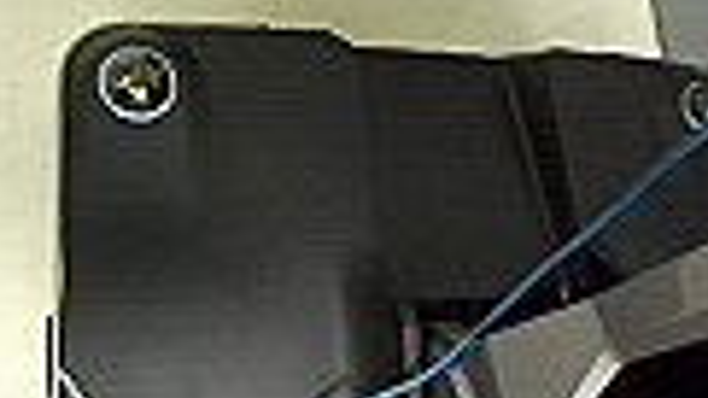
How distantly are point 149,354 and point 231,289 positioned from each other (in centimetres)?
6.8

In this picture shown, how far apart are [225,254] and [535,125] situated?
32.3 cm

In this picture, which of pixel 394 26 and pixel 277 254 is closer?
pixel 277 254

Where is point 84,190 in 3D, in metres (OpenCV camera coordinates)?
(-0.185, -0.006, 0.356)

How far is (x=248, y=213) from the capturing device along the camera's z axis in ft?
1.267

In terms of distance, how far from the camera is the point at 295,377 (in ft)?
1.196

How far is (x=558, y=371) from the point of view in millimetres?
263

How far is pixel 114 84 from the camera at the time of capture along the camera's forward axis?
367mm

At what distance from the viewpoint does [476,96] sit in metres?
0.531

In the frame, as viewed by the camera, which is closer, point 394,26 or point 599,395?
point 599,395

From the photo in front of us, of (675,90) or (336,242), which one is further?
(675,90)

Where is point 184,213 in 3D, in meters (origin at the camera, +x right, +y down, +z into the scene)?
(-0.121, 0.010, 0.374)

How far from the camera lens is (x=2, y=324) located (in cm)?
57.1

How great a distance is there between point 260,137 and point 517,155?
0.260 metres

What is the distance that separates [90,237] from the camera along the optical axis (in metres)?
0.353

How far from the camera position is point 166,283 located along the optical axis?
1.185 ft

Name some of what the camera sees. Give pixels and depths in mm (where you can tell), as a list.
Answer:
- round metal fitting (131, 84): 370 mm
- grey jointed bar (658, 318): 228 mm
- thin blue cable (541, 272)

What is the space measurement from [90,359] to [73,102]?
175 millimetres
